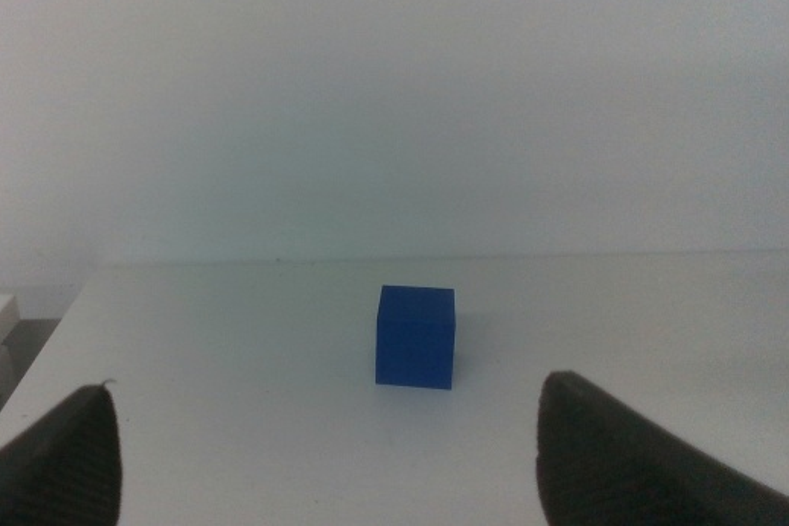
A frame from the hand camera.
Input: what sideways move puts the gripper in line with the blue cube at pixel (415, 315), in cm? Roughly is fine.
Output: 7 to the right
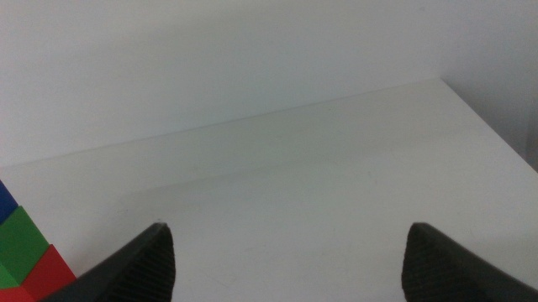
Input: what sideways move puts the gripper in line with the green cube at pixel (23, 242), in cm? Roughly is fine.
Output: 22 to the left
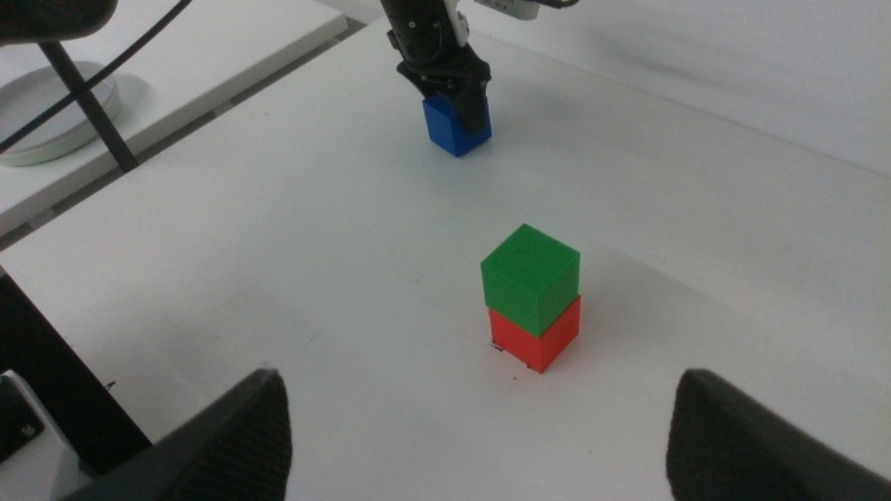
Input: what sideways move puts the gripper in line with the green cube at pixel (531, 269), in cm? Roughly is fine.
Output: 5 to the right
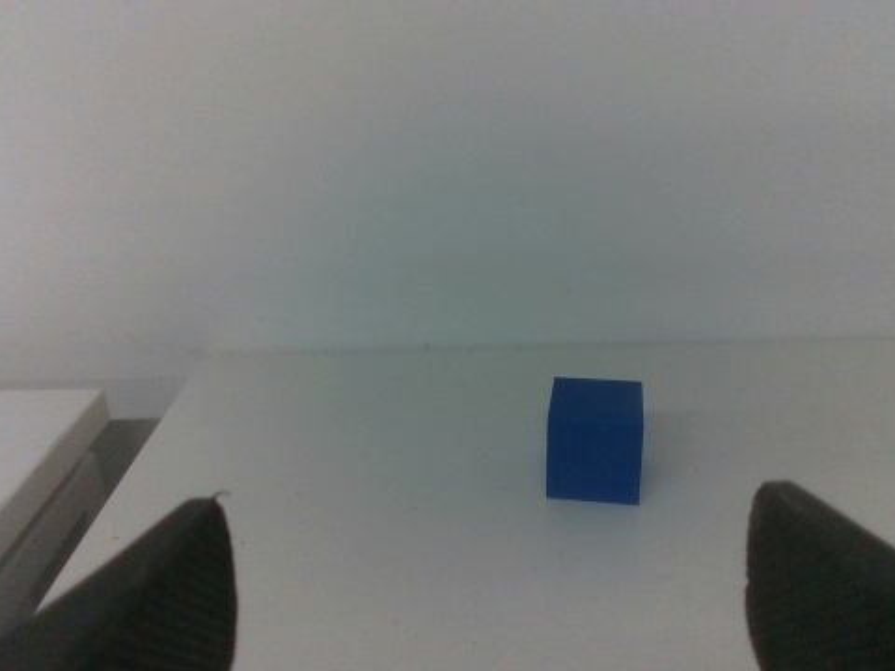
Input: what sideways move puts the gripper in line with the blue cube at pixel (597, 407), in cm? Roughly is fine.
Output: 7 to the right
